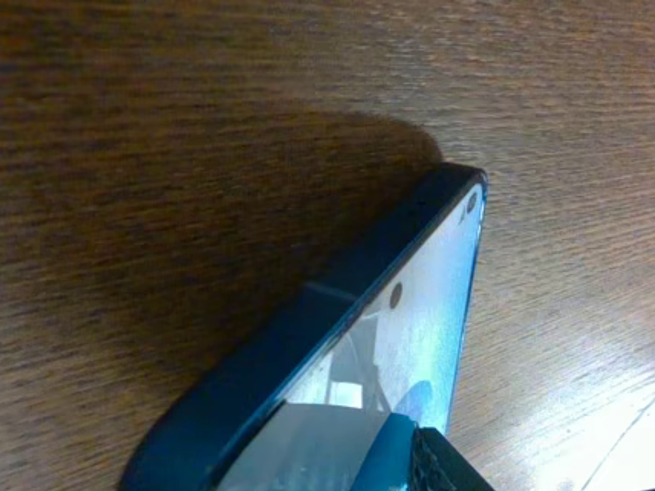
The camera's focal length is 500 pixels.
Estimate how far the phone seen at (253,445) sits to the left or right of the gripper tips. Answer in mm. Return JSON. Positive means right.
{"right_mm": -10}
